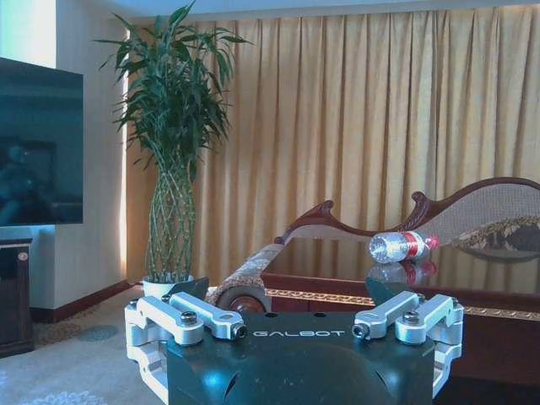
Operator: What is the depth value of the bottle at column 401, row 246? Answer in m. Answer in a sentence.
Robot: The camera is 0.70 m from the bottle at column 401, row 246.
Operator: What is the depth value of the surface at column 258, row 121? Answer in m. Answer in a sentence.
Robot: The camera is 2.76 m from the surface at column 258, row 121.
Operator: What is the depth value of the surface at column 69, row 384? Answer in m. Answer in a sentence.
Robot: The camera is 1.60 m from the surface at column 69, row 384.
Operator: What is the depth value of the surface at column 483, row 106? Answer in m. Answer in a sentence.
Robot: The camera is 2.48 m from the surface at column 483, row 106.
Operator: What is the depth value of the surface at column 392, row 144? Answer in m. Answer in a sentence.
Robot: The camera is 2.56 m from the surface at column 392, row 144.
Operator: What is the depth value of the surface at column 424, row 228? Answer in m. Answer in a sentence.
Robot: The camera is 2.04 m from the surface at column 424, row 228.
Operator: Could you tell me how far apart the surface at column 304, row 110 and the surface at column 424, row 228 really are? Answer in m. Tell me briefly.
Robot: Roughly 1.31 m in a straight line.
